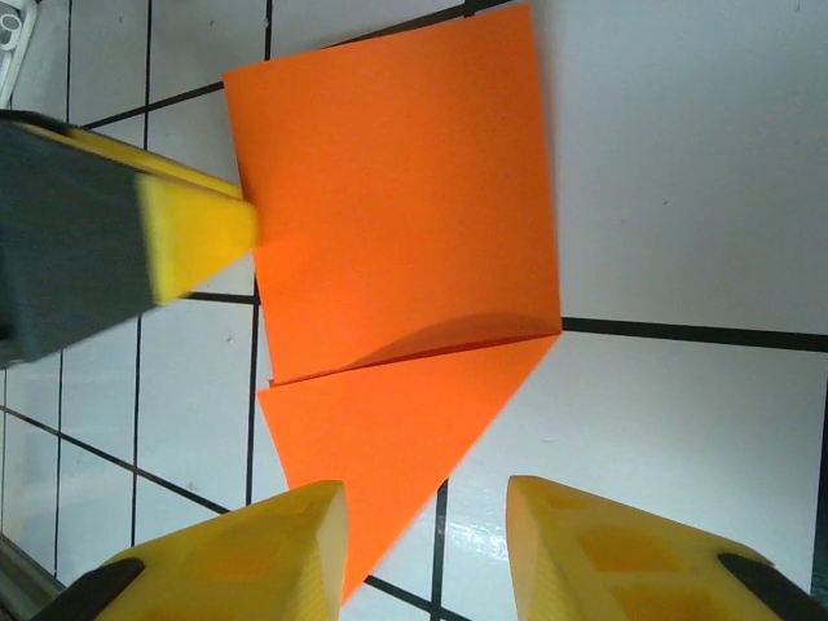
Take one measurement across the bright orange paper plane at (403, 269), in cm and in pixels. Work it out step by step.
Real size ~ 15.3 cm
Endpoints: (378, 39), (428, 497)
Size in pixels = sqrt((428 - 378)**2 + (497 - 39)**2) = 461 px
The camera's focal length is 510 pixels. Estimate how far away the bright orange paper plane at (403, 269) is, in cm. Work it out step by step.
Depth = focal length * real size / size in pixels = 510 * 15.3 / 461 = 16.9 cm
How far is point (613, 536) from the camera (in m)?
0.070
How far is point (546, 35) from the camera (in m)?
0.150
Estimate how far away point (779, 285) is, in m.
0.119
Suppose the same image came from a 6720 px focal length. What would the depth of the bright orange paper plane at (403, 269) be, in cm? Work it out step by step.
Depth = focal length * real size / size in pixels = 6720 * 15.3 / 461 = 223.0 cm
